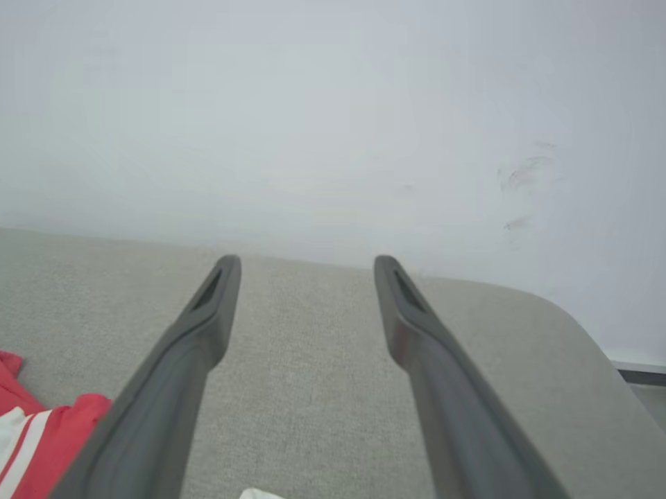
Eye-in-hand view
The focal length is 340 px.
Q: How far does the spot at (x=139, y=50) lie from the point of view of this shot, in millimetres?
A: 547 millimetres
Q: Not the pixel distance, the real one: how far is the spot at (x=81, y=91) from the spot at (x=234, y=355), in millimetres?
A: 608 millimetres
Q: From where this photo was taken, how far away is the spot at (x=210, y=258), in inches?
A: 19.4 inches
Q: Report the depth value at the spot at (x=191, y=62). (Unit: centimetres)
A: 55.1 centimetres
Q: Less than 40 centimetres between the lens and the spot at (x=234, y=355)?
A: yes
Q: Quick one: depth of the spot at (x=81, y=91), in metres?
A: 0.583 metres
